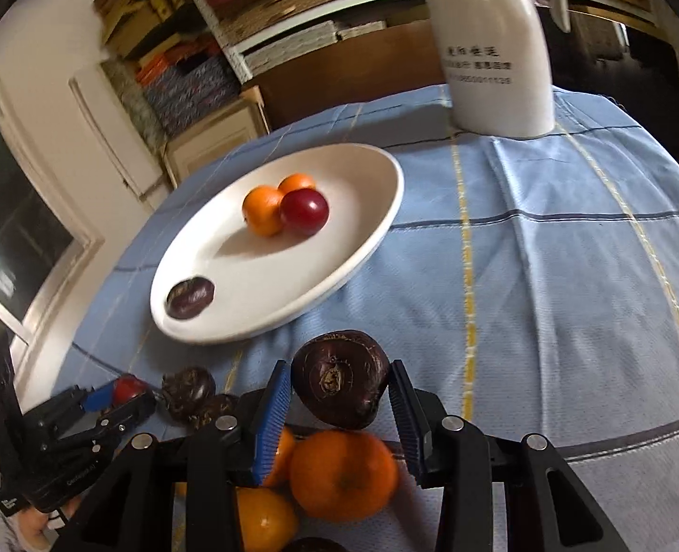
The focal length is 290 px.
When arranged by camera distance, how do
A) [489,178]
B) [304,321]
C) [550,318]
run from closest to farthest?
1. [550,318]
2. [304,321]
3. [489,178]

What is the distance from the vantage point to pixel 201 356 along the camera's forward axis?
0.699 feet

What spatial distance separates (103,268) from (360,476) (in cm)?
143.8

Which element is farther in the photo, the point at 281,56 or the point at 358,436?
the point at 281,56

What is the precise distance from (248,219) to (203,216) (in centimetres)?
11.2

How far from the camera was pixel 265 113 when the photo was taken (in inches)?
41.54

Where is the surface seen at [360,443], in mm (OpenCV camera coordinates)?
(9, 67, 103)

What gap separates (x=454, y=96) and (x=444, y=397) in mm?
341

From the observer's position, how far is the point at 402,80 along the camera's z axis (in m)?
0.88

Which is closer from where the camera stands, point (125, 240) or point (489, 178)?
point (489, 178)

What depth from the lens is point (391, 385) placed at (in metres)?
0.11

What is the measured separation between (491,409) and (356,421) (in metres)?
0.07

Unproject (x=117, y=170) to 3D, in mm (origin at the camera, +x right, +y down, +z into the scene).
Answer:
(-1086, -541, 1060)

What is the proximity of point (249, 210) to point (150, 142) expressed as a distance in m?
1.50

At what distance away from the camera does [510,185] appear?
0.683 feet

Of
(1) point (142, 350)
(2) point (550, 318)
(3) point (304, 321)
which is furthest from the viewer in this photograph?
(1) point (142, 350)

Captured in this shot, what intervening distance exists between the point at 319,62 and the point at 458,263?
109.2cm

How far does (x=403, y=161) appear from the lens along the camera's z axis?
0.985ft

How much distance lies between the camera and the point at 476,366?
0.13m

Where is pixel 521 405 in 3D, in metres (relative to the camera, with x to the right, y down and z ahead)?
(0.089, 0.061, 0.111)

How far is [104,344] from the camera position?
29.8 centimetres

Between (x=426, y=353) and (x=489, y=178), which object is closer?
(x=426, y=353)

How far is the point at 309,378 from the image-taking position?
114 millimetres
